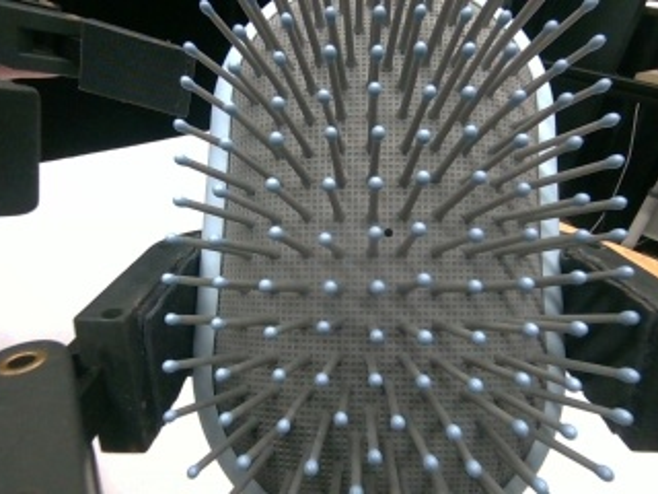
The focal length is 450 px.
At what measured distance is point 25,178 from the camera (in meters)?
0.080

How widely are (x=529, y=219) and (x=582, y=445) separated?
0.639 feet

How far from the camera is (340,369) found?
81 millimetres

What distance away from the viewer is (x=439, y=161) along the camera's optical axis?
8.5cm

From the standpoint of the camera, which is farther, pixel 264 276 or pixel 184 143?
pixel 184 143

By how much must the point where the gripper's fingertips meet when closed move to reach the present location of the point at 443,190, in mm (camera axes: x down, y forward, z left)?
(-17, -28, -11)

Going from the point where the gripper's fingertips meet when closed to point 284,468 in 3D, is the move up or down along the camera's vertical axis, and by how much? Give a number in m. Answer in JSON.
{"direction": "down", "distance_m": 0.031}

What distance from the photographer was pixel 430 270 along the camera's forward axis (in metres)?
0.083

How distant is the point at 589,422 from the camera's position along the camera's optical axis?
23.2 cm

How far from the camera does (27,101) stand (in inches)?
2.92

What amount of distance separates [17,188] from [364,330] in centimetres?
6.7

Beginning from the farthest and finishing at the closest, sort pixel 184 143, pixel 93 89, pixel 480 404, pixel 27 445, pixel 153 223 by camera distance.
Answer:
pixel 184 143 > pixel 153 223 > pixel 93 89 > pixel 480 404 > pixel 27 445

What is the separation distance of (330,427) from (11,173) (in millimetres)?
70

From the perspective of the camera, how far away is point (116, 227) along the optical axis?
34.3cm

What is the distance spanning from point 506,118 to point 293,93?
0.136ft

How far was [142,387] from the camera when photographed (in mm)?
69

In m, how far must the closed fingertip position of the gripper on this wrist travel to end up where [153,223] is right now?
0.284

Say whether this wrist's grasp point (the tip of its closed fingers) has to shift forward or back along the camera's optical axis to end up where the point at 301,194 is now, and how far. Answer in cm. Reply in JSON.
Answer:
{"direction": "back", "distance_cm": 2.6}

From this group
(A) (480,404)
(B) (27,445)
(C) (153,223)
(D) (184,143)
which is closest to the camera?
(B) (27,445)

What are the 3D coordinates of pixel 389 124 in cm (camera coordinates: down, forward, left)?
(-2.4, 8.6, -1.2)

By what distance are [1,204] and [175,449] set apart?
152 mm

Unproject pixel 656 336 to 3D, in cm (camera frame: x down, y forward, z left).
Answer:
(1.3, 6.6, -4.9)

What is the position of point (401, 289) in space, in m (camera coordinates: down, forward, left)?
(0.008, 0.080, -0.013)

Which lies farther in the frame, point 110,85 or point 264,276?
point 110,85

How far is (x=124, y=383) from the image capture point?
67 mm

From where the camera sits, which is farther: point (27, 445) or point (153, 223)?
point (153, 223)

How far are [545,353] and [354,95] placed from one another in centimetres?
6.0
